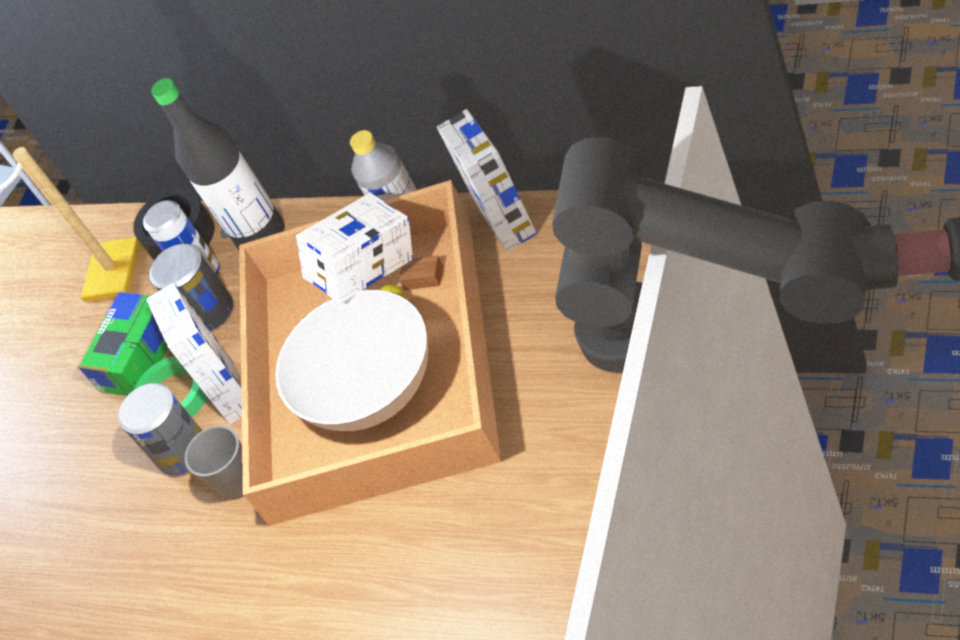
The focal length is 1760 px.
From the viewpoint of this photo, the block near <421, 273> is 2.28 m away.
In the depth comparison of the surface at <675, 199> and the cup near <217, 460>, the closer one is the surface at <675, 199>.
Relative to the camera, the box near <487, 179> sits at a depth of 2.19 m.
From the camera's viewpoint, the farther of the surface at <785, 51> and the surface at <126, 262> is the surface at <785, 51>.
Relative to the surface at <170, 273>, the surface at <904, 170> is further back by 1.00 m.
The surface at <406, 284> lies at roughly 2.29 m from the camera.
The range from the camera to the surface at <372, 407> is 2.20 m.
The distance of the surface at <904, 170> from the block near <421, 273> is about 1.37 m.
